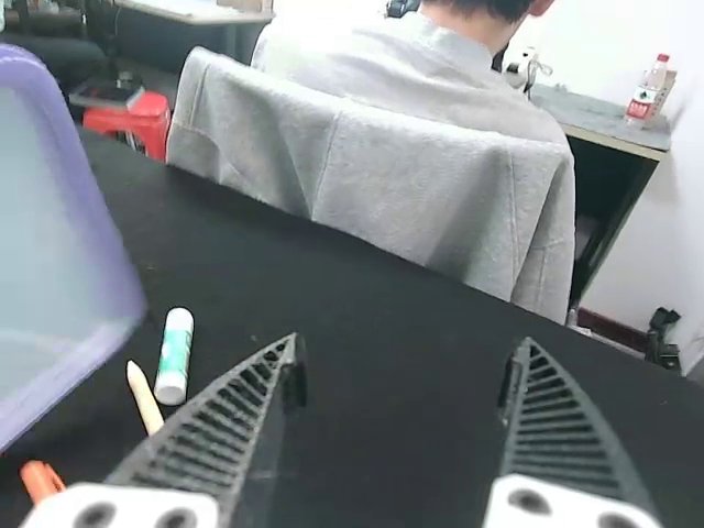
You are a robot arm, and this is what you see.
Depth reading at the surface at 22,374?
Approximately 11 inches.

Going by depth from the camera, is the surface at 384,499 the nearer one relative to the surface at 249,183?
yes

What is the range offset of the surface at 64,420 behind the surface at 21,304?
Just about 2 inches.

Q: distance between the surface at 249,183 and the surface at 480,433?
approx 16 inches

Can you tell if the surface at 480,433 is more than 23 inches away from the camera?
no

